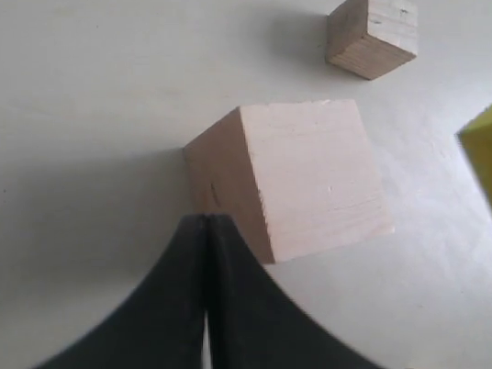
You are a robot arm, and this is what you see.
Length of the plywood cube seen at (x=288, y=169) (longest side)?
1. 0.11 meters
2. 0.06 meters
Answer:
1
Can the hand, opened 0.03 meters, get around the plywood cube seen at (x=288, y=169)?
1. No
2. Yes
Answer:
1
